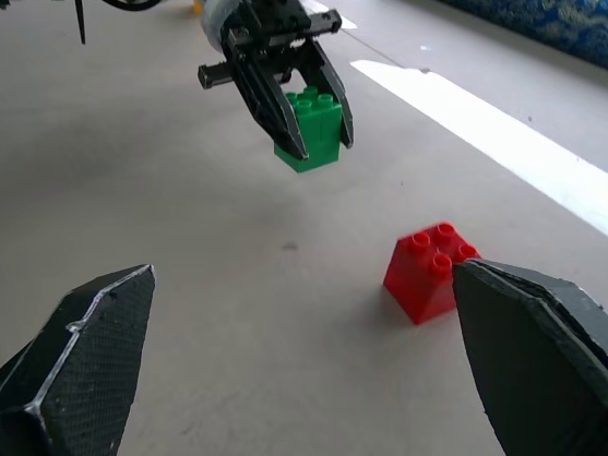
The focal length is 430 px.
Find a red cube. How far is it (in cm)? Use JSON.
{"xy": [425, 255], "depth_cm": 19.7}
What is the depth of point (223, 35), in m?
0.262
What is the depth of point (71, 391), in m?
0.062
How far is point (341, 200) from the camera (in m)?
0.268
